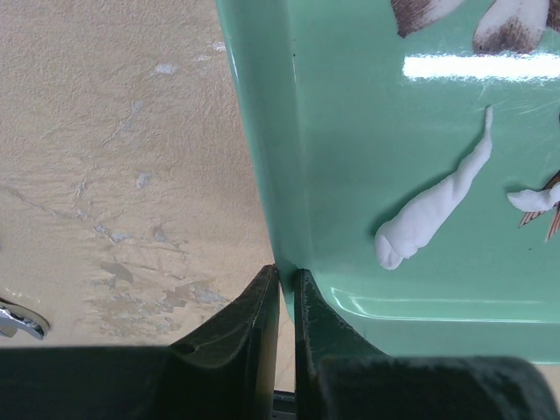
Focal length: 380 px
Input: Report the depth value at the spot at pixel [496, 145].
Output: 4.3in, roughly.
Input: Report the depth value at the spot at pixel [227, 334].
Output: 3.2in, roughly.
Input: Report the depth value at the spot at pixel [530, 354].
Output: 6.6in, roughly.
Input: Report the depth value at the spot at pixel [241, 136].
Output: 5.1in, roughly.
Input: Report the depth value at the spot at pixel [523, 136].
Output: 4.2in, roughly.
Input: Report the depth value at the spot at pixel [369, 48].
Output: 3.9in, roughly.
